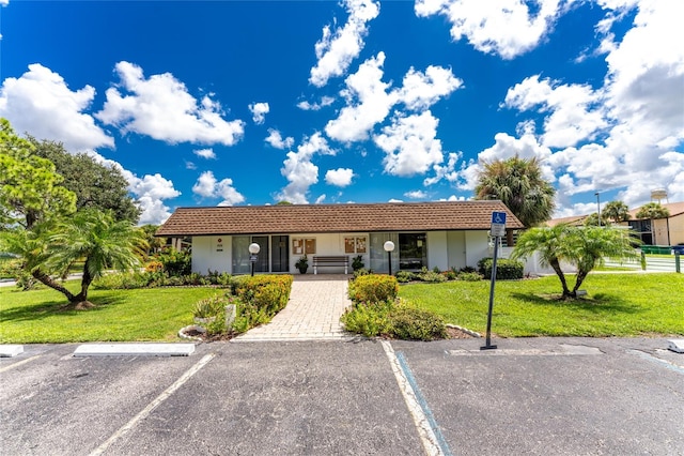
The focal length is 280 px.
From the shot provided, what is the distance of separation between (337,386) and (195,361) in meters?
2.67

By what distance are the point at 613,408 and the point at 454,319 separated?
3850 mm

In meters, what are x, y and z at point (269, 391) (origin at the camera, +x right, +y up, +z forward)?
(-0.99, -2.24, 3.88)

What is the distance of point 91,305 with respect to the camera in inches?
372

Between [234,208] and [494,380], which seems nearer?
[494,380]

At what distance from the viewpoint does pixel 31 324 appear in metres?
7.24

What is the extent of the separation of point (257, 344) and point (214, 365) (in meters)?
1.10

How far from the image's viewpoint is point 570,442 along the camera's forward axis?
9.28ft

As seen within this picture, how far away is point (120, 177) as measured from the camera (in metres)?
29.4

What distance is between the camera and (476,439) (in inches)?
114

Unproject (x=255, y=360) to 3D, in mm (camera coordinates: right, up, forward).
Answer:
(-1506, -2311, 4949)

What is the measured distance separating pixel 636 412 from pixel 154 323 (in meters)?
9.02

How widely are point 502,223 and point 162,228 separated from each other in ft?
54.4

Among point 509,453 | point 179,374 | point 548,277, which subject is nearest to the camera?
point 509,453

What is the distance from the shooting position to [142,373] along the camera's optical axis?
4.47 metres

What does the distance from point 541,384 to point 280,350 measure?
423cm

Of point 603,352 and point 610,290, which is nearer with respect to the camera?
point 603,352

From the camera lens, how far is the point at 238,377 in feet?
14.1

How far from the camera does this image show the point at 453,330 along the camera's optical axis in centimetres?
637

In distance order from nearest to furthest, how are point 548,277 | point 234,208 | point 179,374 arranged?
point 179,374 < point 548,277 < point 234,208

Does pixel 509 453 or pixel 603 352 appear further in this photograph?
pixel 603 352

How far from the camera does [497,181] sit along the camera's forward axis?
2403 cm

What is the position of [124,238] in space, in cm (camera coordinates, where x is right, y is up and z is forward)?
(-751, -35, 977)
